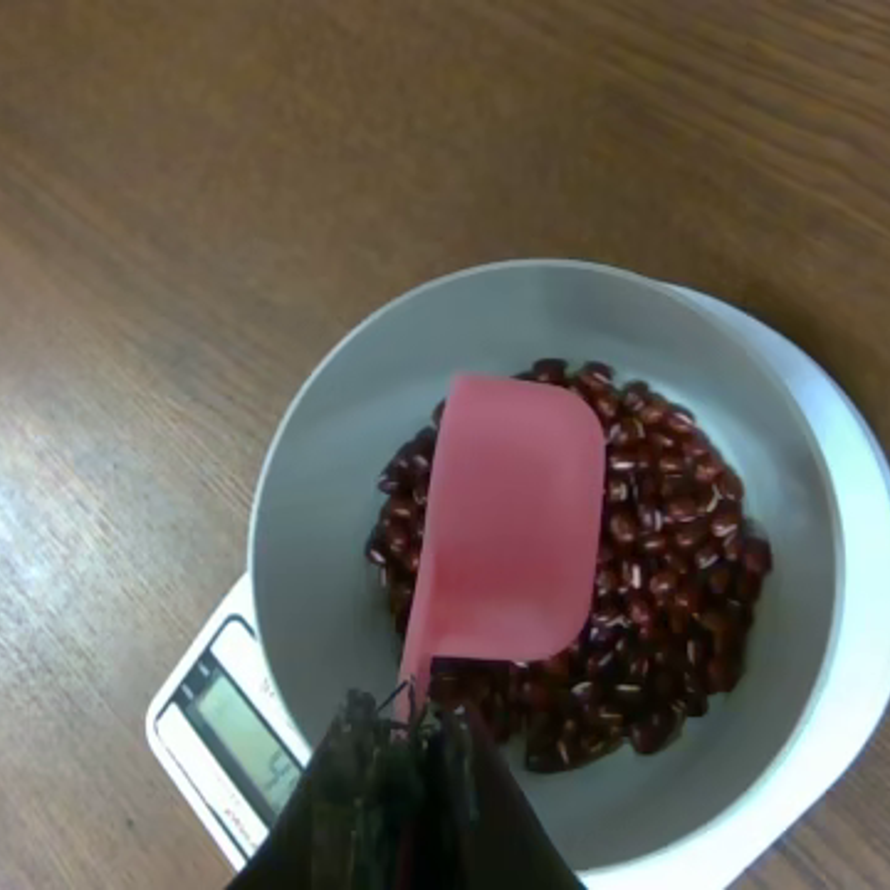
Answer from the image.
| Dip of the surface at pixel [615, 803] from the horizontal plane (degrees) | 76 degrees |
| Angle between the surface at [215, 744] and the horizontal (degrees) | 5 degrees |
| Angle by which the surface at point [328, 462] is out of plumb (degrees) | 16 degrees |
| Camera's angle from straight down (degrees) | 23 degrees |
